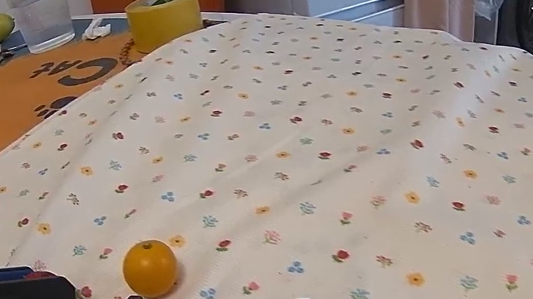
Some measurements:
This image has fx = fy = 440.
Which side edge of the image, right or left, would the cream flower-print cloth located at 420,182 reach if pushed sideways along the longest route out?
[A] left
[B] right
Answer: A
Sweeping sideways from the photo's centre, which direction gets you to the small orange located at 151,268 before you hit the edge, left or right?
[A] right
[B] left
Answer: B
